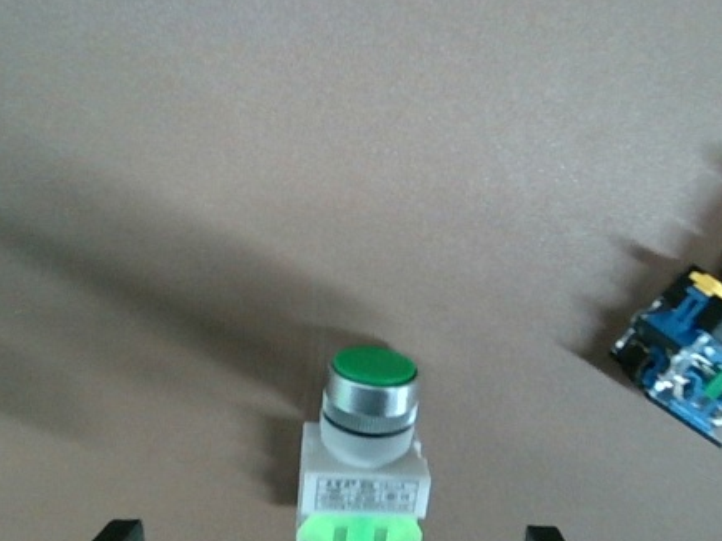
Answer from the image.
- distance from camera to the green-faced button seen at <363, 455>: 17.6 cm
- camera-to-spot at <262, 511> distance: 20.9 cm
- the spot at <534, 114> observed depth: 18.0 cm
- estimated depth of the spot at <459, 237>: 18.8 cm
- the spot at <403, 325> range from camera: 19.4 cm
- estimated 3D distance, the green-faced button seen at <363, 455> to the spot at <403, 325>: 4.1 cm
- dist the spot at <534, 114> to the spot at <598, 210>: 3.5 cm
